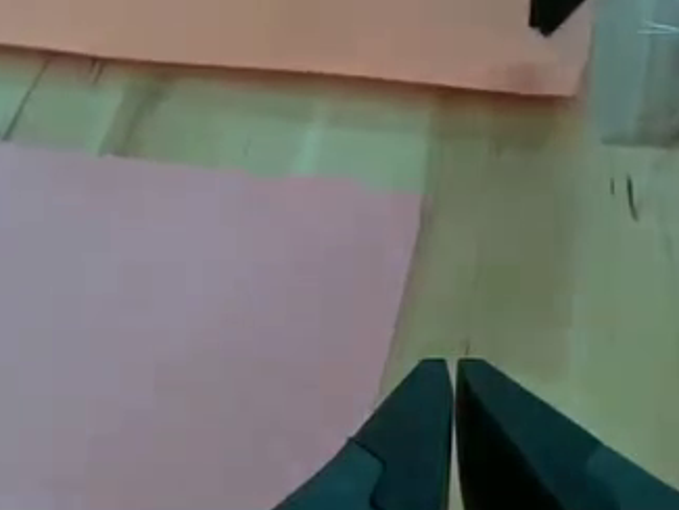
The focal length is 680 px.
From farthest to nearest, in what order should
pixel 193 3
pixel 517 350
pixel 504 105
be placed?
pixel 193 3
pixel 504 105
pixel 517 350

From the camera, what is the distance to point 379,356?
0.199 m

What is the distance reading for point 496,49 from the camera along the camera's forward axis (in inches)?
9.90

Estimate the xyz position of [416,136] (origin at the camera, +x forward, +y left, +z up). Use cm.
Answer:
(23.8, -2.8, 4.1)

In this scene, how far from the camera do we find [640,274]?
0.195 m

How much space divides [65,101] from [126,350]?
0.120 m

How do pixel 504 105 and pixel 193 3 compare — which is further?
pixel 193 3

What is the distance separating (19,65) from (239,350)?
17.6 cm

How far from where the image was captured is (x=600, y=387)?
181 mm

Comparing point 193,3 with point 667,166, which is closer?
point 667,166

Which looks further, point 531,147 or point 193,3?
point 193,3

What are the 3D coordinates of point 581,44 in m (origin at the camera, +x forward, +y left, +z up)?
(0.245, -0.090, 0.077)

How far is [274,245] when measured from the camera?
0.226 m

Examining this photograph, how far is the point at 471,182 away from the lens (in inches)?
8.80

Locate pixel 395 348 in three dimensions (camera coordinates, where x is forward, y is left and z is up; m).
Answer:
(0.199, -0.017, -0.028)

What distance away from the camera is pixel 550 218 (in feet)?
0.691

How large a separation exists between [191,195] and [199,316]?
0.160 ft

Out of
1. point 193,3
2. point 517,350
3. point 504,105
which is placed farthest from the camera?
point 193,3

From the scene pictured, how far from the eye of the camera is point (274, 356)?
0.675 feet

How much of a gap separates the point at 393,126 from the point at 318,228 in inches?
1.90

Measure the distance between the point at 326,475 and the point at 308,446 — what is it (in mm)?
127

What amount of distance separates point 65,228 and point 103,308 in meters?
0.039

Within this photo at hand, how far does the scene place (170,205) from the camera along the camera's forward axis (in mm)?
244
